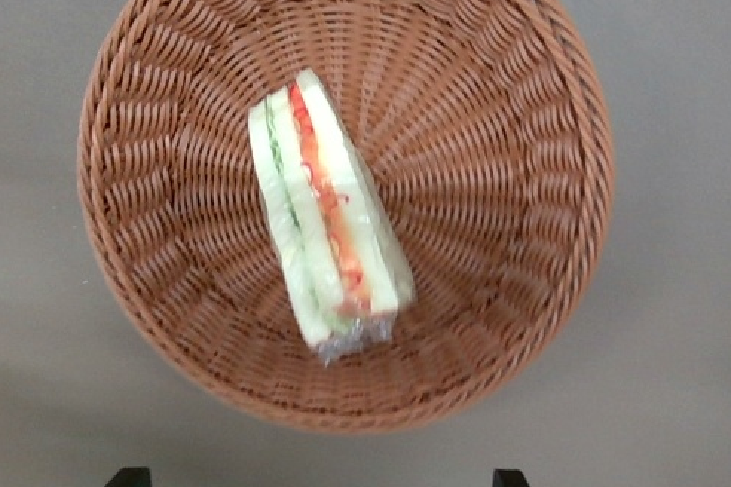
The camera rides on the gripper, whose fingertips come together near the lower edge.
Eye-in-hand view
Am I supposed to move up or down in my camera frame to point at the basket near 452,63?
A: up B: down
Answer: A
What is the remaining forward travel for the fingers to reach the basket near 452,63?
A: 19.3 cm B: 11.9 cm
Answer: A
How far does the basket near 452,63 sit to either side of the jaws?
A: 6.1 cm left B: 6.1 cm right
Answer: B
